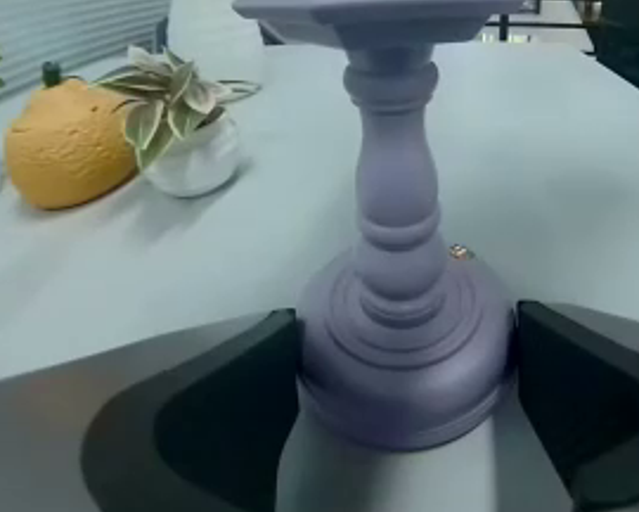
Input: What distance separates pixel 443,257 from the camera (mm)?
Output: Approximately 100 mm.
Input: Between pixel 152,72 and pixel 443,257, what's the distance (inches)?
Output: Approximately 7.0 in.
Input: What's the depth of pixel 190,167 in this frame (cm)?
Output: Approximately 19.4 cm.
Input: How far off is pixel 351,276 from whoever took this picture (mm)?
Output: Approximately 107 mm.
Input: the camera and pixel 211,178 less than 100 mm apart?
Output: No.
